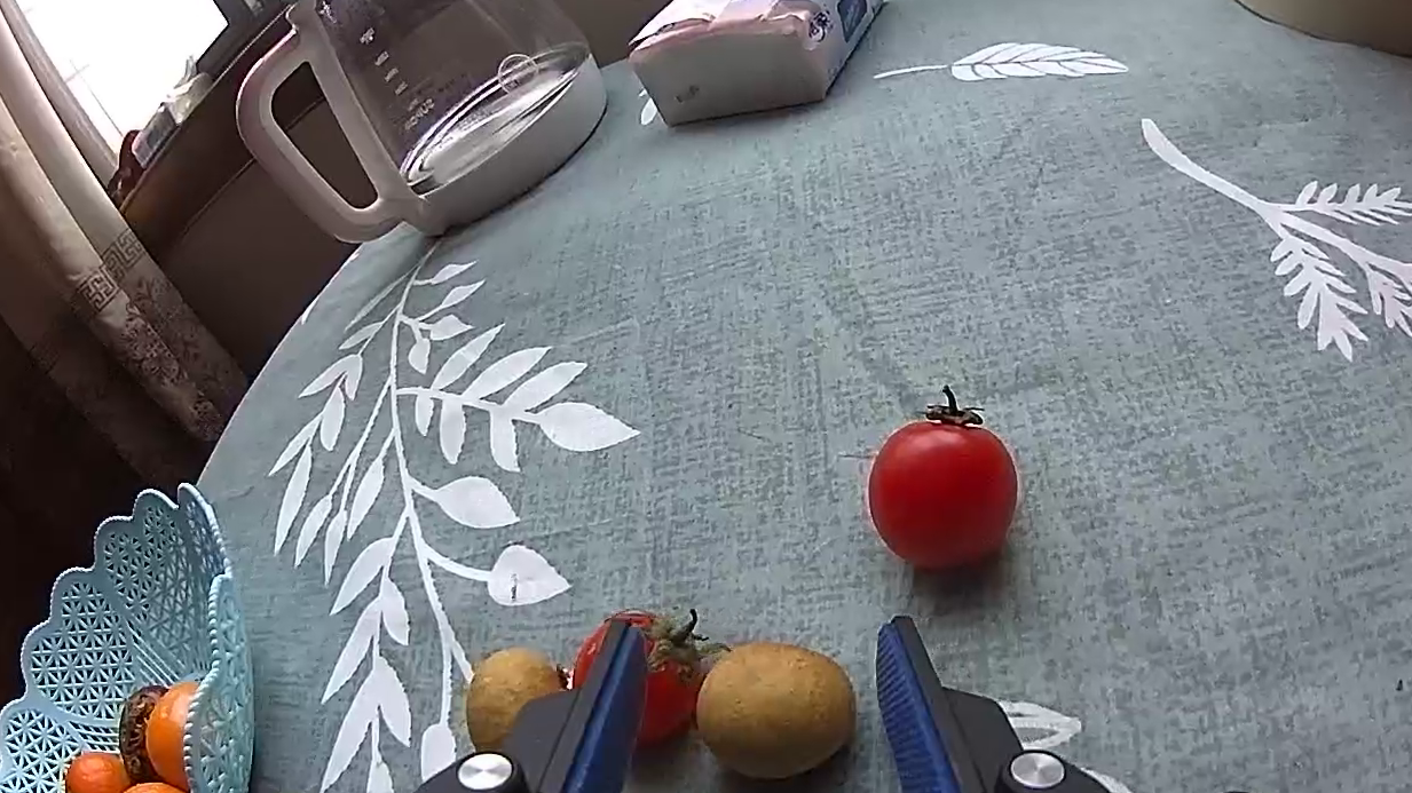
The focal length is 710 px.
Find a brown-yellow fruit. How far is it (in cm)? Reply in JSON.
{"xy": [777, 706], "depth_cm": 11.3}
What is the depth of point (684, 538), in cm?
16.9
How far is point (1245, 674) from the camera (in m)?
0.100
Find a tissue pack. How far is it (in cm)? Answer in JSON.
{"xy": [764, 36], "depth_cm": 26.5}
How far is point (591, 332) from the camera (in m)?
0.233
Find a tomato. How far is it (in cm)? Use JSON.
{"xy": [941, 480], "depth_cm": 12.6}
